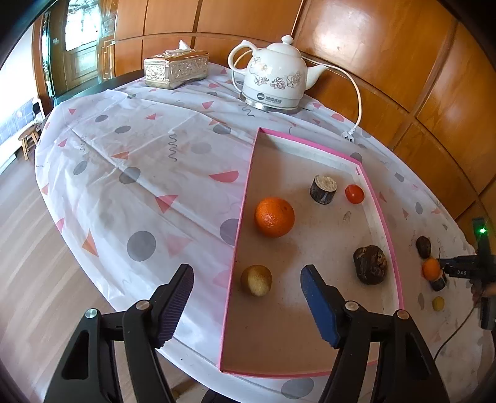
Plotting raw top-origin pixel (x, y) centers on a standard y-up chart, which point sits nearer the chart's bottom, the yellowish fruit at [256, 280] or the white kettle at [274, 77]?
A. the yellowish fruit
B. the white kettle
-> B
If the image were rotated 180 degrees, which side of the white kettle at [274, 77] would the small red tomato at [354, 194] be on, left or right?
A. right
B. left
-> B
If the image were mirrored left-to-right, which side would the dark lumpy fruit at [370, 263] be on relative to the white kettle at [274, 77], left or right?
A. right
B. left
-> B
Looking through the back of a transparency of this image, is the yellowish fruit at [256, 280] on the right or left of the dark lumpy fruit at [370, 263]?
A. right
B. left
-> A
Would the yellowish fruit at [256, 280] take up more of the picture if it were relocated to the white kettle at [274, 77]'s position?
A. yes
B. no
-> B
